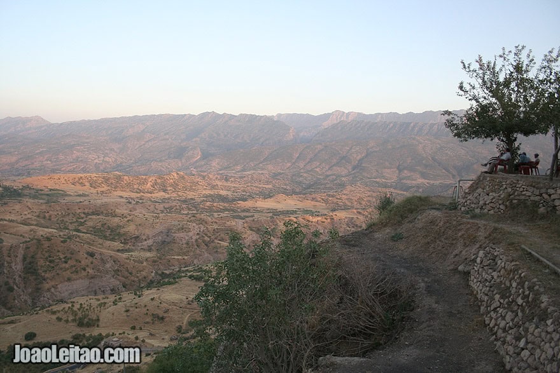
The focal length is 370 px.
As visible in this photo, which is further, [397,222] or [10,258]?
[10,258]

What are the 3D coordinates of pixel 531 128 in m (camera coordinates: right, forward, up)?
(8.93, 13.19, 2.05)

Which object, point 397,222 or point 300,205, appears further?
point 300,205

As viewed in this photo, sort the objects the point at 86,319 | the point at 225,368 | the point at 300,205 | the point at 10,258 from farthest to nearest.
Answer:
the point at 300,205 → the point at 10,258 → the point at 86,319 → the point at 225,368

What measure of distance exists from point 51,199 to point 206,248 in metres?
30.4

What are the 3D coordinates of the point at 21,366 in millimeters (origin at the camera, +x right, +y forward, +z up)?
(-12549, 18031, -8767)

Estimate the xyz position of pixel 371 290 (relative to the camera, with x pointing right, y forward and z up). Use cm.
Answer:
(239, 965, -269)

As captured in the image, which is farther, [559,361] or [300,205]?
[300,205]

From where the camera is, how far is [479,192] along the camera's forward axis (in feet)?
43.3

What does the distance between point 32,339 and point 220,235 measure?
94.1 feet

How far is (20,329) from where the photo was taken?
21.4 metres

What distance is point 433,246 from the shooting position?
12.2m

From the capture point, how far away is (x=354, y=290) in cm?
987

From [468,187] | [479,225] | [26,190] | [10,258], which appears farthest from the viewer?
[26,190]

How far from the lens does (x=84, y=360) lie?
55.9 ft

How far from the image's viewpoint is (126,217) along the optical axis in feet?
160

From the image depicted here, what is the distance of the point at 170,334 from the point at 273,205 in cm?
5341

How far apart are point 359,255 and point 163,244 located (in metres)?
36.4

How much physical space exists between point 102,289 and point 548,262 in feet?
110

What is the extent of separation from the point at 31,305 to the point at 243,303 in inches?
1108

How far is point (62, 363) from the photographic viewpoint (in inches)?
776

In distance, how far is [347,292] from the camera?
10.0 metres

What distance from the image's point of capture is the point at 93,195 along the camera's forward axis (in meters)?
68.1
